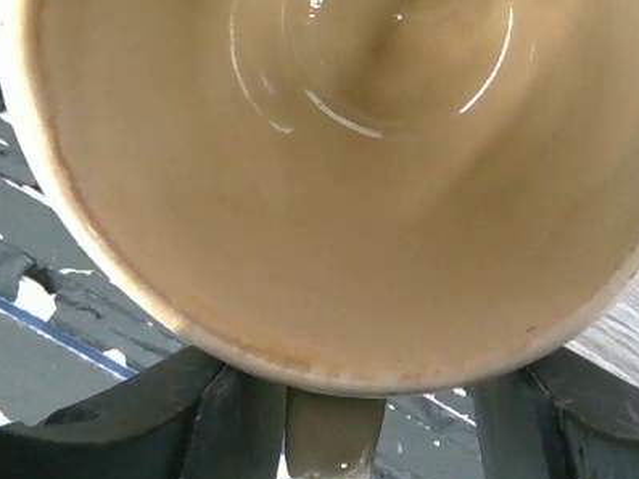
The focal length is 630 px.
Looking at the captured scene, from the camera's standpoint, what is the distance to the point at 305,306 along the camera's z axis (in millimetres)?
101

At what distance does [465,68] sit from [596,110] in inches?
1.43

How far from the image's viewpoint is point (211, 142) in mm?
113

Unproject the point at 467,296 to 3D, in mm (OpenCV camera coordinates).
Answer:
(23, 9, 98)

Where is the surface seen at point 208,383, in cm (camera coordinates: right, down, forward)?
(-1.5, 2.0, 9.2)

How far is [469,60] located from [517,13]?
0.54 inches

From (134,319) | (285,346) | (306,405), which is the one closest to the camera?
(285,346)

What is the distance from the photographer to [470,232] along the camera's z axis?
4.24 inches

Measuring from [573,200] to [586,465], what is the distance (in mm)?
48

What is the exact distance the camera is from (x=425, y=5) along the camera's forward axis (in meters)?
0.12

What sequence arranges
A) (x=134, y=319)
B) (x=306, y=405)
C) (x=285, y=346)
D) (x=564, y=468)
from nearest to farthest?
(x=564, y=468) < (x=285, y=346) < (x=306, y=405) < (x=134, y=319)

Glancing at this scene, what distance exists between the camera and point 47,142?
84 mm

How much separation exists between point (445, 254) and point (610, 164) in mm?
31

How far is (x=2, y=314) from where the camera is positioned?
0.21 metres

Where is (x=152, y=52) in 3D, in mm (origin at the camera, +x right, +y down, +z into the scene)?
(-26, -30, 102)

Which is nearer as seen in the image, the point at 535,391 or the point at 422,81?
the point at 535,391

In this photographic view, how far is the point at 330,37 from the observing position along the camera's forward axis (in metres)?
0.13

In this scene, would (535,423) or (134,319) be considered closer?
(535,423)

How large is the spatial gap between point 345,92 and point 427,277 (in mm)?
48

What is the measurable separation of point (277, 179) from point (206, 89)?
2.0 centimetres

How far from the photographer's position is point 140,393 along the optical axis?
0.09 m

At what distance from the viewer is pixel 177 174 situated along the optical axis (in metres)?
0.10
